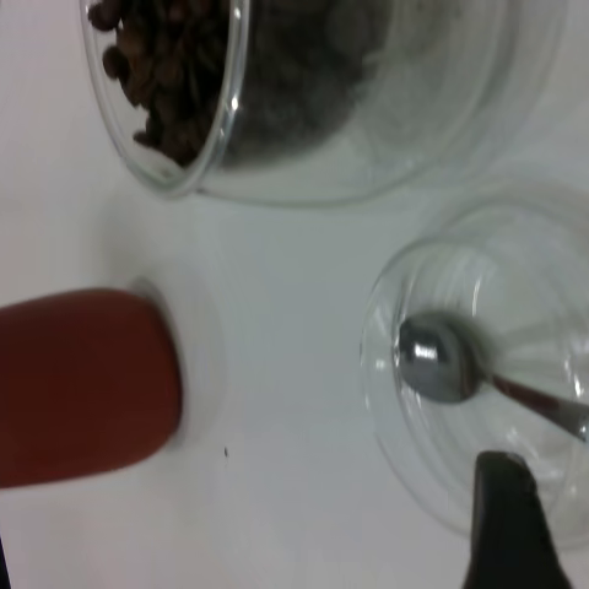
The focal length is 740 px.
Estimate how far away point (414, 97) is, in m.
0.200
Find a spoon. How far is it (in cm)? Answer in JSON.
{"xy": [439, 350], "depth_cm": 20.1}
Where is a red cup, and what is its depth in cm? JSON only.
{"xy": [76, 392], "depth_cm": 32.6}
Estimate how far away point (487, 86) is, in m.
0.185
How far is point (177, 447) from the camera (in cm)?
38.6
